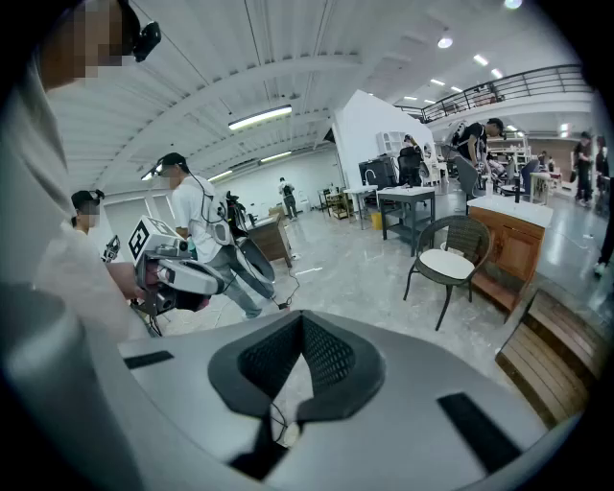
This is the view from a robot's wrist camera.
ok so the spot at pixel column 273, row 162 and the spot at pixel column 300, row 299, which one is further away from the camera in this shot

spot at pixel column 273, row 162

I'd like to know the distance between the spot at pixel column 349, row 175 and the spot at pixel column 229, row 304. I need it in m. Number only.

3.52

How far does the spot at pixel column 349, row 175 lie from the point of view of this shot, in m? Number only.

3.23

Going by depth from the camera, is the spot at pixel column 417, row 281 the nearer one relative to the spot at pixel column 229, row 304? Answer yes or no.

Yes

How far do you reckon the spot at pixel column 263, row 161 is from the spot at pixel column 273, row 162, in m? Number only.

0.38

